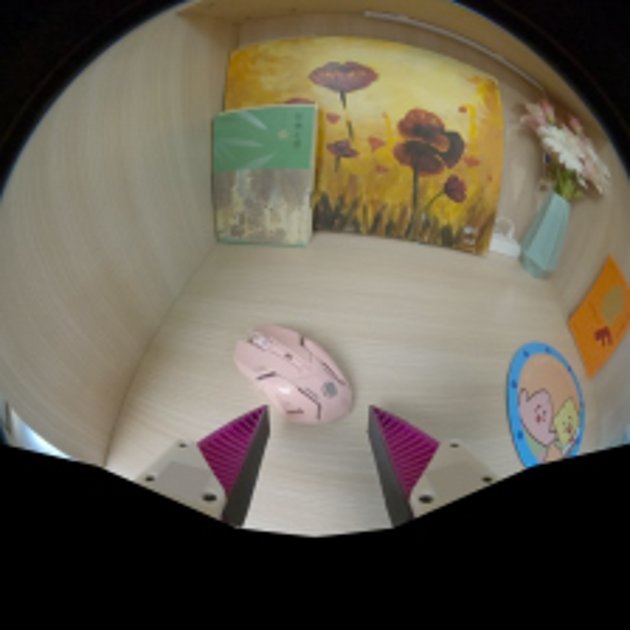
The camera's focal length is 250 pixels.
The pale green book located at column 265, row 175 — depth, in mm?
About 327 mm
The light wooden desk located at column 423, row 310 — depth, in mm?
About 296 mm
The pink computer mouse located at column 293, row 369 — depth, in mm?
About 198 mm
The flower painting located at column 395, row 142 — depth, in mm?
About 300 mm
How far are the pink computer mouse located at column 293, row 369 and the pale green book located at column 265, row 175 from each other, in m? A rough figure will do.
About 0.29 m
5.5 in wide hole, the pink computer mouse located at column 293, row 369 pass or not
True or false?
True
